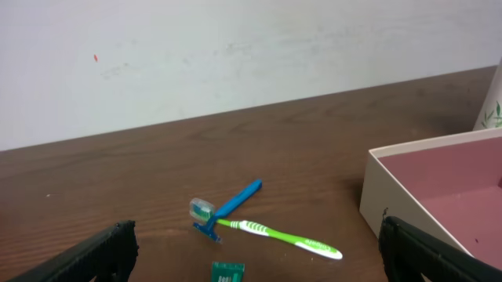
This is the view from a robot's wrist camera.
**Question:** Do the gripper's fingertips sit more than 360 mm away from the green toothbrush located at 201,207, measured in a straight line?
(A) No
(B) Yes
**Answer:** A

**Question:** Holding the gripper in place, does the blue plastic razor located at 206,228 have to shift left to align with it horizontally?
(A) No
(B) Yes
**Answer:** A

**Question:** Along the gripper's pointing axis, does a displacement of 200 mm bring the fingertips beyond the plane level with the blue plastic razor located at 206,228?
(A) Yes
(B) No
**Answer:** A

